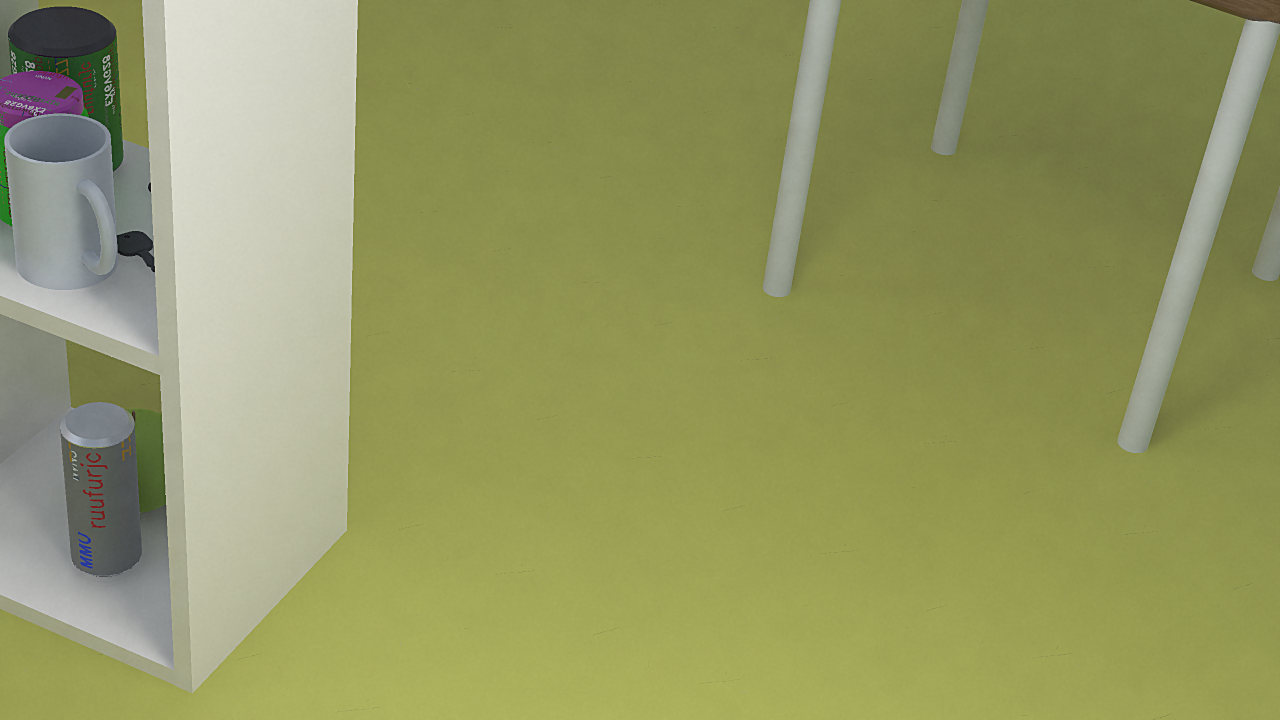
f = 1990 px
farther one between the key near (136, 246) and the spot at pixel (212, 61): The key near (136, 246).
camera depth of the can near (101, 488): 1.47 m.
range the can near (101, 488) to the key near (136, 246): 0.20 m.
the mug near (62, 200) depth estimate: 1.30 m.
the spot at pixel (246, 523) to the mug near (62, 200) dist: 0.28 m.
